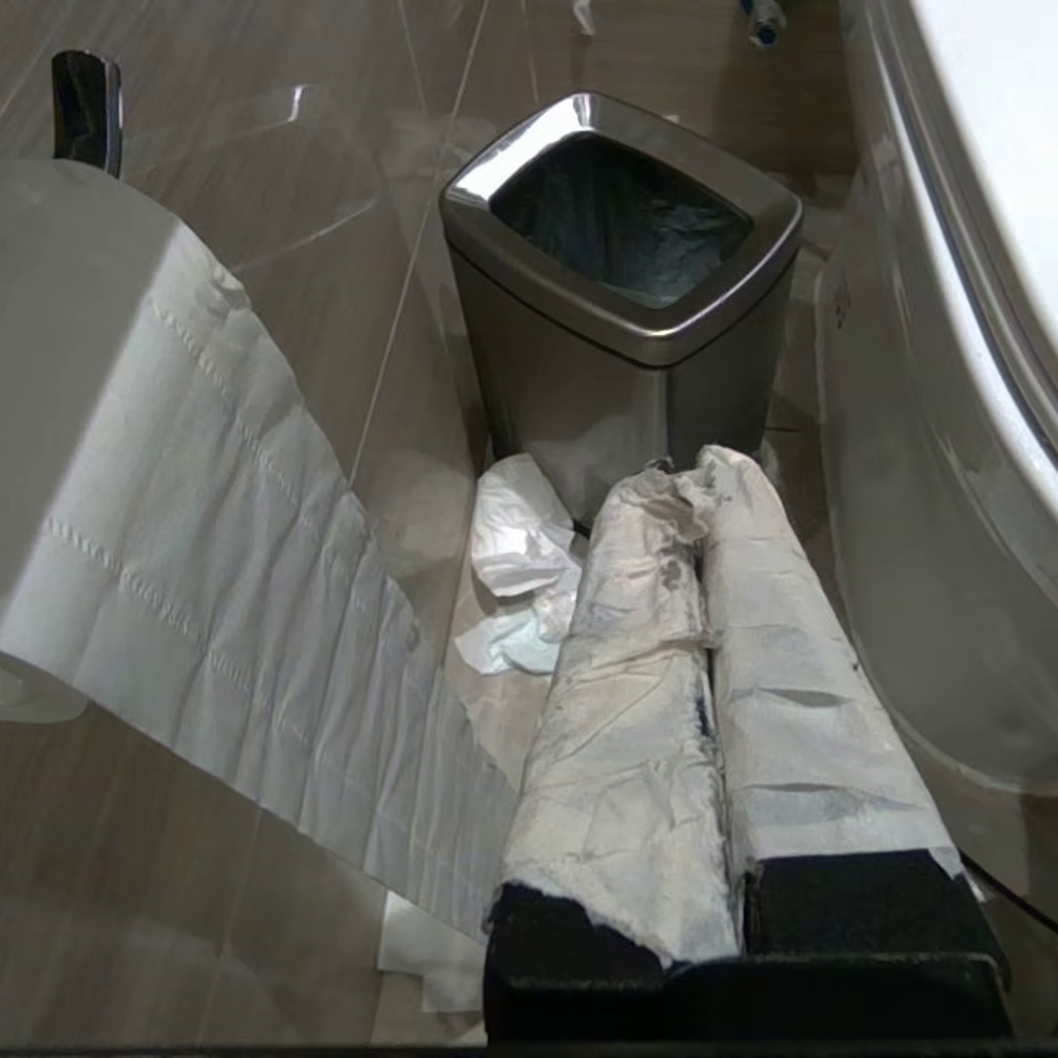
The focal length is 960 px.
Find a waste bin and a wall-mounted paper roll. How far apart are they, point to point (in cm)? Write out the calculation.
Waste bin: pixel (622, 229), depth: about 74.5 cm
Wall-mounted paper roll: pixel (59, 504), depth: about 16.7 cm
Offset in the image plane: about 25.9 cm
Depth offset = 74.5 - 16.7 = 57.8 cm
Total distance = sqrt(offset in the image plane^2 + depth offset^2) = sqrt(25.9^2 + 57.8^2) = 63.3 cm
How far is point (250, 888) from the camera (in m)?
0.461
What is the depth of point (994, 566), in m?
0.472
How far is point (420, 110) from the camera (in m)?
0.672
